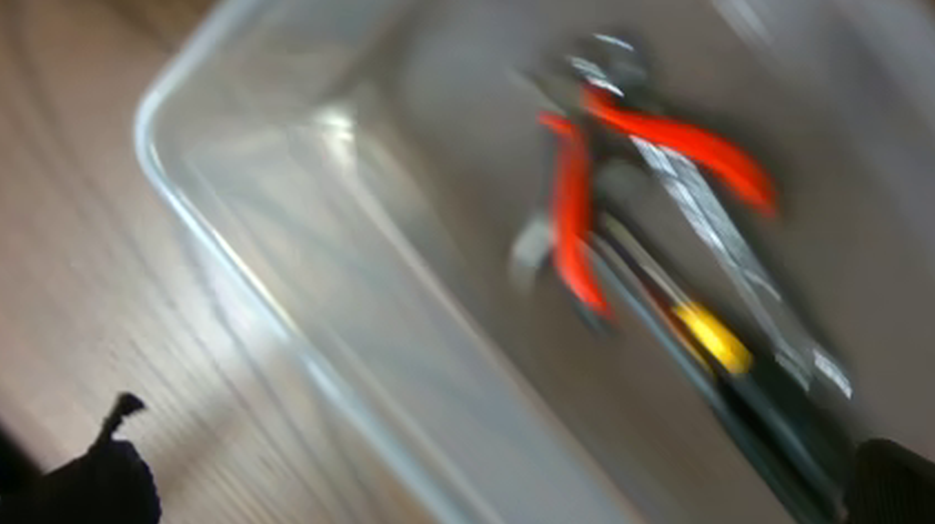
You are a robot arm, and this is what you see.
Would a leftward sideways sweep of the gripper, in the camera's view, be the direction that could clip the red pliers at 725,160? no
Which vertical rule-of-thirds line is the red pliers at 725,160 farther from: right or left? left
